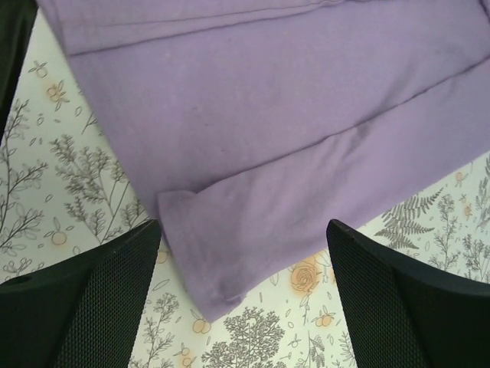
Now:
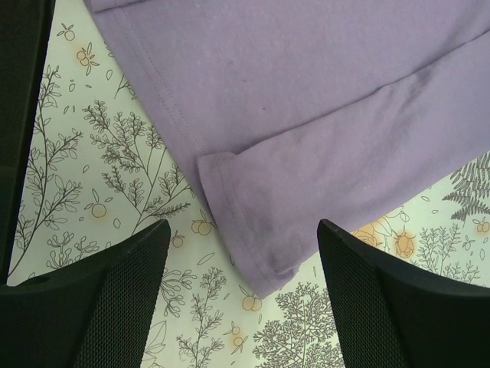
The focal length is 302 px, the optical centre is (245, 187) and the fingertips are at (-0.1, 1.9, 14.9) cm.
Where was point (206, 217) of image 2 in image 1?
[163, 247]
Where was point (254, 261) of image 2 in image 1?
[205, 288]
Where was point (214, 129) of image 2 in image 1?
[176, 168]
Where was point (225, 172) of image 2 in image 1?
[183, 208]
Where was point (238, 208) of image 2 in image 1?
[193, 240]
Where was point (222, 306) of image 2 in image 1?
[173, 329]
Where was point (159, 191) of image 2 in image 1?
[120, 221]
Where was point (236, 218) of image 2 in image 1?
[191, 250]
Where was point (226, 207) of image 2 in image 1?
[182, 239]
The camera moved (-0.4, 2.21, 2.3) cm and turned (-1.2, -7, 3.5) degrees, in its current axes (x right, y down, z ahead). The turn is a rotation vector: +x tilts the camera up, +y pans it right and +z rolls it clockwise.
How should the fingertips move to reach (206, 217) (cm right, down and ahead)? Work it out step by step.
Match in image 1: (163, 247)
Lens distortion: small
Corrected for the turn = (163, 247) rotated by (1.2, 7, -3.5) degrees = (205, 243)
Disparity in y = 243 - 217 = 26 px
Pixels from centre = 243 - 187 = 56 px
Depth = (focal length * move down - pixels from centre * move ahead) / disparity = (302 * 2.21 - 56 * 2.3) / 26 = (667.42 - 128.8) / 26 = 538.62 / 26 = 20.7 cm
Right of the camera = (x - centre x) * depth / focal length = (206 - 245) * 20.7 / 302 = -2.7 cm
Down from the camera = (y - centre y) * depth / focal length = (217 - 187) * 20.7 / 302 = 2.1 cm
From the fingertips = (right, down, depth) - fingertips = (-2.7, 2.1, 20.7) - (-0.1, 1.9, 14.9) = (-2.6, 0.2, 5.8) cm
Between the fingers? no
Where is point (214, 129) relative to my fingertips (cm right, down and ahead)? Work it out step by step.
Match in image 1: (176, 168)
Lens distortion: small
Corrected for the turn = (176, 168) rotated by (1.2, 7, -3.5) degrees = (213, 165)
Disparity in y = 165 - 129 = 36 px
Pixels from centre = 165 - 187 = -22 px
Depth = (focal length * move down - pixels from centre * move ahead) / disparity = (302 * 2.21 - (-22) * 2.3) / 36 = (667.42 - (-50.6)) / 36 = 718.02 / 36 = 19.9 cm
Right of the camera = (x - centre x) * depth / focal length = (214 - 245) * 19.9 / 302 = -2.0 cm
Down from the camera = (y - centre y) * depth / focal length = (129 - 187) * 19.9 / 302 = -3.8 cm
From the fingertips = (right, down, depth) - fingertips = (-2.0, -3.8, 19.9) - (-0.1, 1.9, 14.9) = (-1.9, -5.7, 5.0) cm
Between the fingers? no
